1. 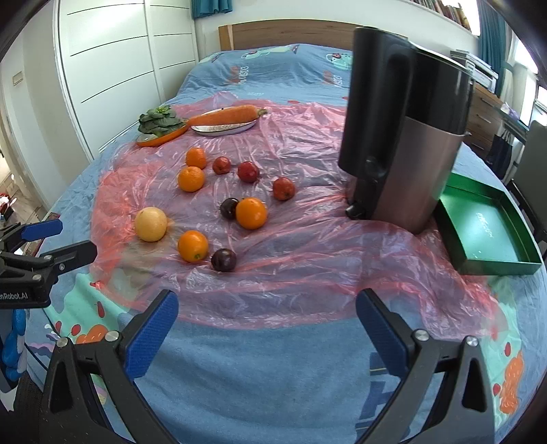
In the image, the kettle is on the right.
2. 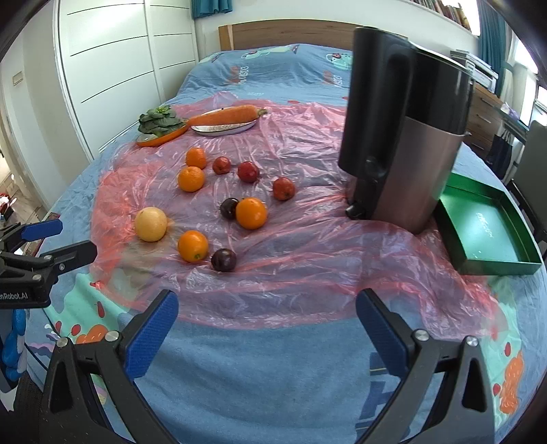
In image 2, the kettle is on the right.
